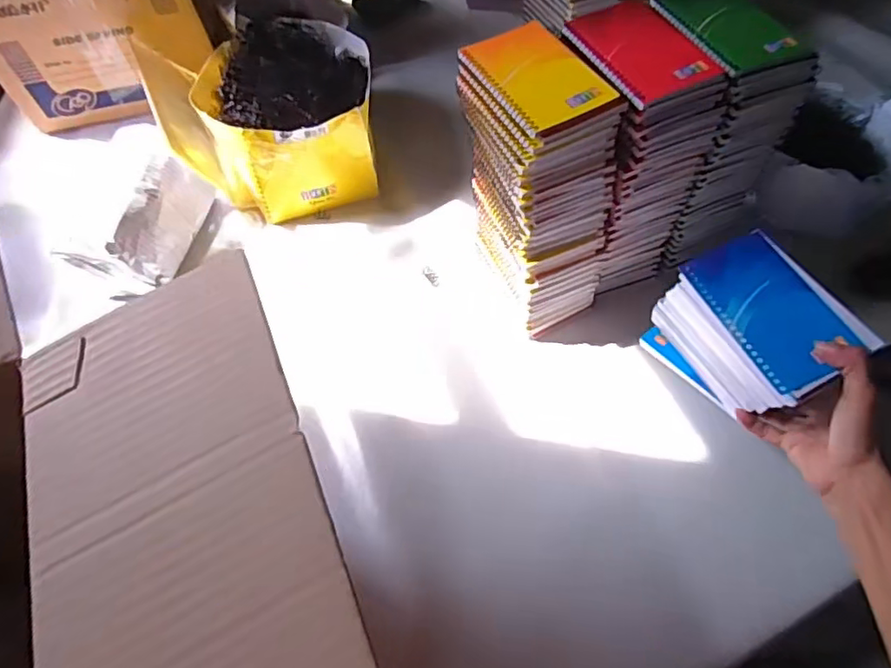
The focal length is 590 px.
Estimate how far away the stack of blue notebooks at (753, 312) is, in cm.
51.9
